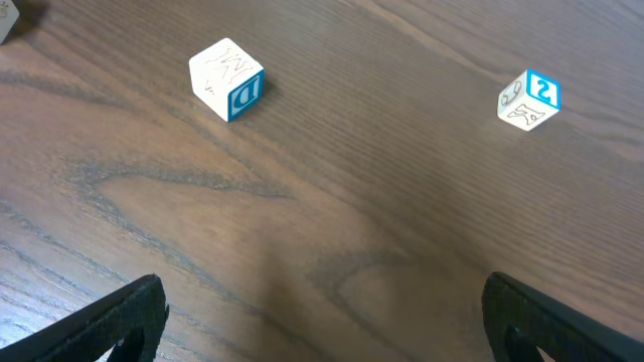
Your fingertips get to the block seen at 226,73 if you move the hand 5.1 centimeters left, 5.0 centimeters up and 11.2 centimeters forward.
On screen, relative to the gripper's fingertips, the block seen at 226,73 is higher.
